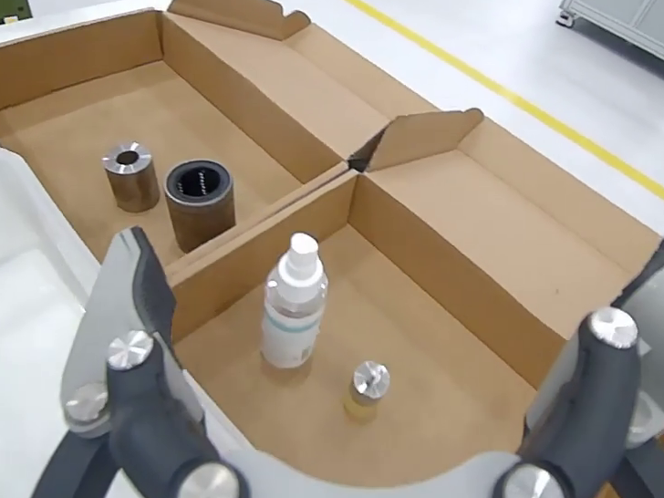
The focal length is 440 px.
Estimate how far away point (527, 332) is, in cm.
34.7
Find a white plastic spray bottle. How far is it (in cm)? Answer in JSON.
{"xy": [295, 303], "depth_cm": 26.4}
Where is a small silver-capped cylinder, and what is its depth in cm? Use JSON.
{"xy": [368, 387], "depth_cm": 28.9}
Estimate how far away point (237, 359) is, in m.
0.324
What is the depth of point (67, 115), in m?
0.442
